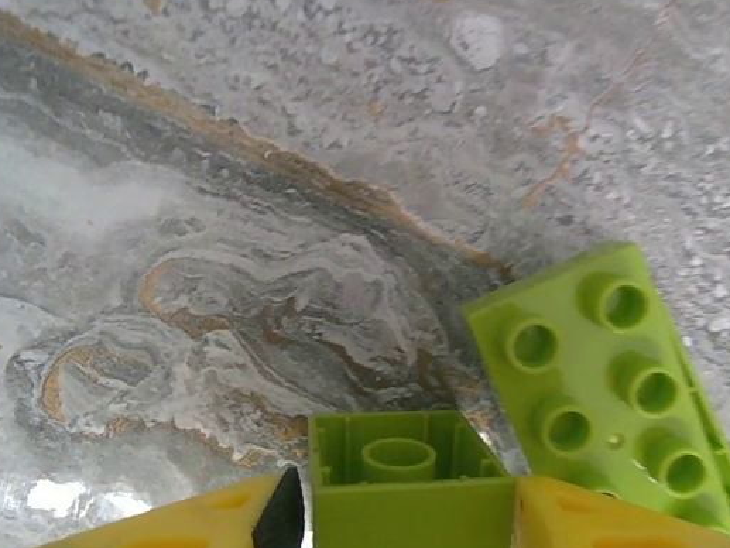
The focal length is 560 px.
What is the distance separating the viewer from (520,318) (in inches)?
3.54

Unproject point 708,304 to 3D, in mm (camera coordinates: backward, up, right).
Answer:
(-120, -7, 77)

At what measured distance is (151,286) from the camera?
0.105 m

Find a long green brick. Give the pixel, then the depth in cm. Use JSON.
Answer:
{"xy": [609, 380], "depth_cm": 9.2}

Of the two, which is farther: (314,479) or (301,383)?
(301,383)

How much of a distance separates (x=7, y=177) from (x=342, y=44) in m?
0.064

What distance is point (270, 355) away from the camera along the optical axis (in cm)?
10.9

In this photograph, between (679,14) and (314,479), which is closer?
(314,479)

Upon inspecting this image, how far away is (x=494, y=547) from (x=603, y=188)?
74mm

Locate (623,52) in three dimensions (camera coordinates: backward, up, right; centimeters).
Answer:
(-11.1, 4.5, 5.2)

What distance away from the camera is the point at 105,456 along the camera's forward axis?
0.354 ft

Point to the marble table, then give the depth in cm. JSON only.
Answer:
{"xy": [216, 212], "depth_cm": 10.5}

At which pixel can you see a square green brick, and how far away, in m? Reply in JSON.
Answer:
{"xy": [408, 513], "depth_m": 0.083}

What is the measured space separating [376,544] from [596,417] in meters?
0.043

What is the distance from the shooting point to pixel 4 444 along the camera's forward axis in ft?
0.346

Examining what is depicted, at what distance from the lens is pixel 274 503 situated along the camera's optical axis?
0.078 m

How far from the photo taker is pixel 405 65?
106 mm

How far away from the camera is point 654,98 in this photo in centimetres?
11.3

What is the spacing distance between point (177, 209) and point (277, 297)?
0.024 meters
